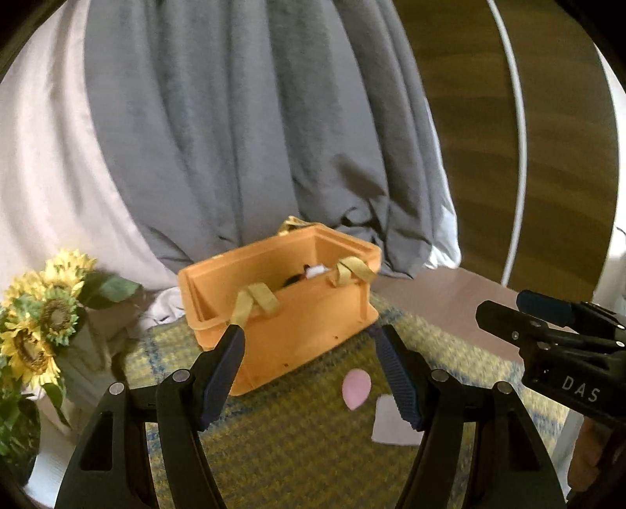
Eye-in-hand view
Q: does the camera sit more than 80 cm from the point at x=360, y=268
True or false?
A: False
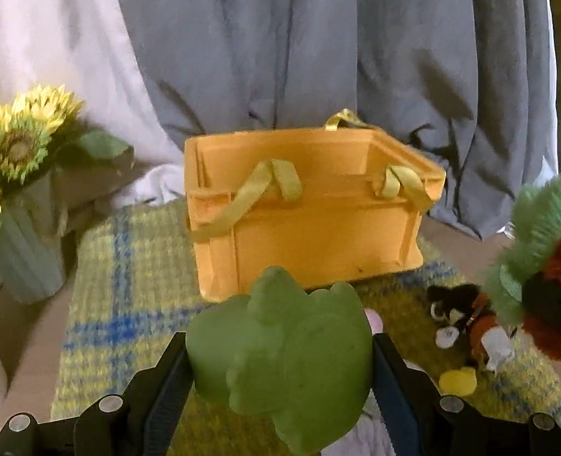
Q: does the camera sit more than 70 cm from the point at x=496, y=127
True or false?
A: False
